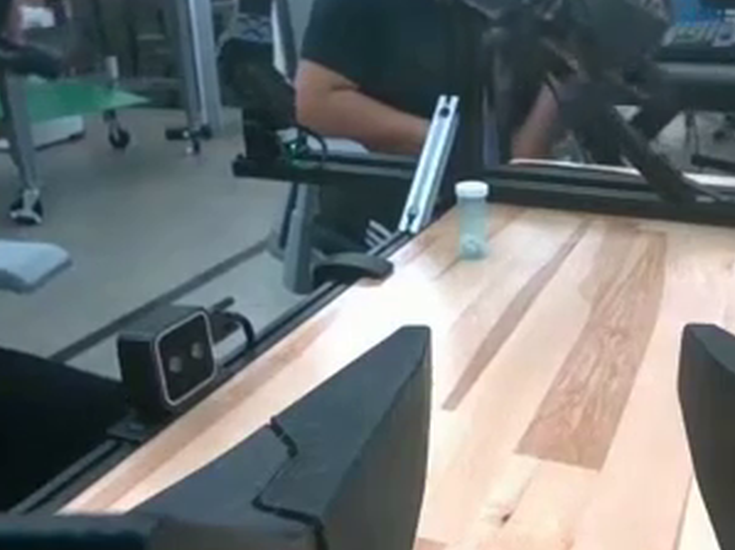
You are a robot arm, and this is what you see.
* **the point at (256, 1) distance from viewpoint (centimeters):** 79.2
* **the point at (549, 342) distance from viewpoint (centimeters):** 51.3
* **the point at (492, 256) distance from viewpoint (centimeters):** 65.7
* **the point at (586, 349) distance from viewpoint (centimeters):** 49.9
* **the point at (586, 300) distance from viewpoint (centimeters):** 57.0
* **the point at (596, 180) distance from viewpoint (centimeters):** 77.6
